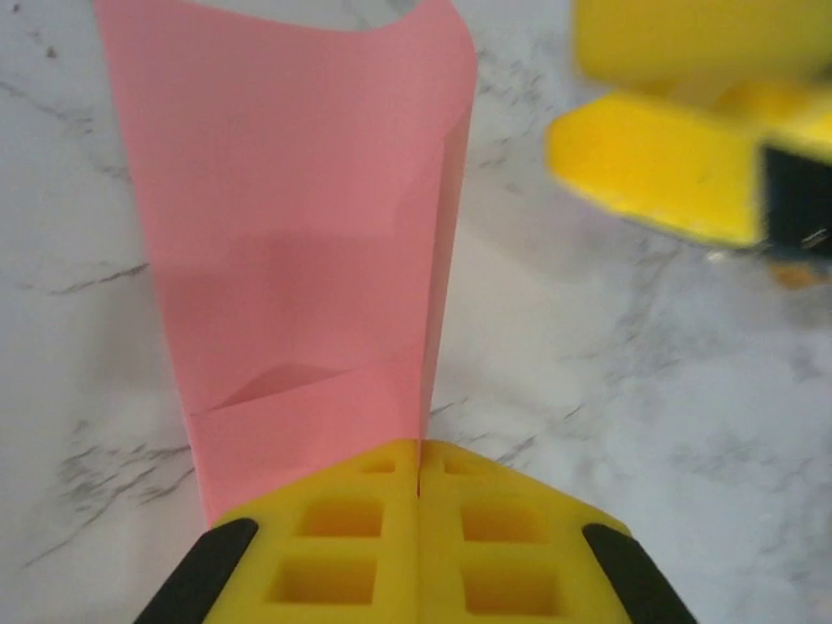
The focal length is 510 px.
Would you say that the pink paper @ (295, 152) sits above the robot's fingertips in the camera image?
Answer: Yes.
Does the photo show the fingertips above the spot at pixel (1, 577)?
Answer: Yes.
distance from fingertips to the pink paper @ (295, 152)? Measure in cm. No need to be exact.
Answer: Approximately 9 cm.
